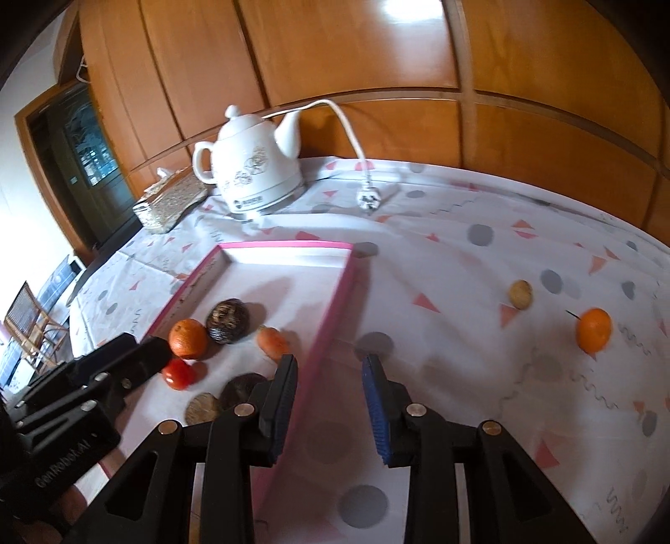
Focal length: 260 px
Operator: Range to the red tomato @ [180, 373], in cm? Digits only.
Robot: 19.3
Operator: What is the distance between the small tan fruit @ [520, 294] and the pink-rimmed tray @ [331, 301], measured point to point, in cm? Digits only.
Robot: 17.0
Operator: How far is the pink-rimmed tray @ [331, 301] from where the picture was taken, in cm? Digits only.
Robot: 19.8
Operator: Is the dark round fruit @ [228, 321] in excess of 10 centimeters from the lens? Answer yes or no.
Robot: yes
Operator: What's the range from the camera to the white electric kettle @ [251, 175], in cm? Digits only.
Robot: 35.9
